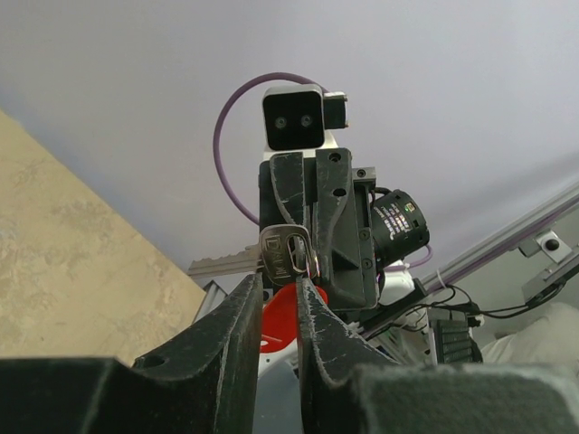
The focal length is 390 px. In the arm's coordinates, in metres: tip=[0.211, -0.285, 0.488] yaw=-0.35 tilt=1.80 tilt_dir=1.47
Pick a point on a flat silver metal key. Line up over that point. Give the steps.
Flat silver metal key: at (283, 253)
Where the gripper would land: below the image
Offset right in the image: about -0.003 m
Offset up in the image: about 0.009 m
Image right, in the arm's axes = (cos(yaw), sin(yaw)) = (cos(-0.35), sin(-0.35)) = (0.939, -0.343)
Image up, in the arm's axes = (-sin(yaw), cos(yaw)) = (0.343, 0.939)
Move = offset right * image right + offset up * image up = -0.003 * (0.939, -0.343) + 0.009 * (0.343, 0.939) = (0.000, 0.009) m
New position = tip + move = (0.211, -0.285) + (0.000, 0.009) = (0.211, -0.276) m
Distance to move = sqrt(0.000^2 + 0.009^2) = 0.009 m
Lined up to begin with (within 0.02 m)? 0.009 < 0.02, so yes
